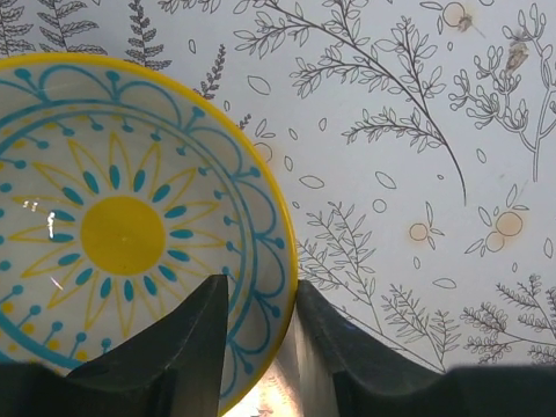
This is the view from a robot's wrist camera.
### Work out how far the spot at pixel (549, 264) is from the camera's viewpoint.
21.4 cm

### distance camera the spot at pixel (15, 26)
17.0 cm

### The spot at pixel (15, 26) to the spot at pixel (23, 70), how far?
7.9 cm

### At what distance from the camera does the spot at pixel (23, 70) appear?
11.0 cm

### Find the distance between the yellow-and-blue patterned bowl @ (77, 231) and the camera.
16.4 cm

